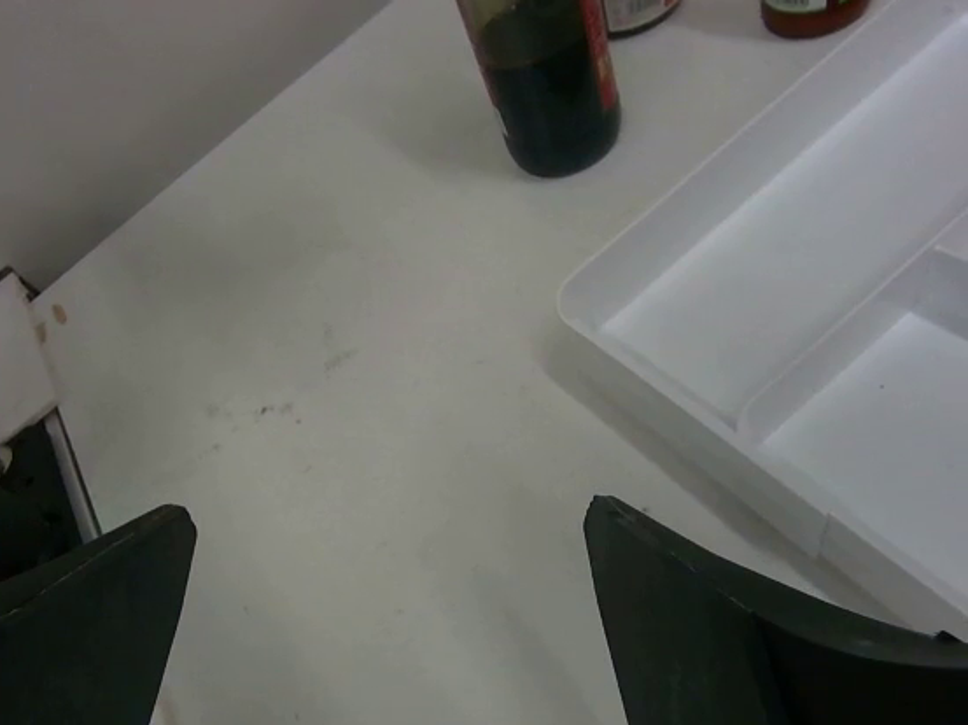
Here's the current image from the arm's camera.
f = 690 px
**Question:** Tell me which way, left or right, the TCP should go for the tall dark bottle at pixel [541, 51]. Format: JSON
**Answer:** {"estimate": "right"}

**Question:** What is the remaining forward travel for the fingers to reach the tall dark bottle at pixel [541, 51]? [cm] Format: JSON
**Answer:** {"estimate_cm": 26.2}

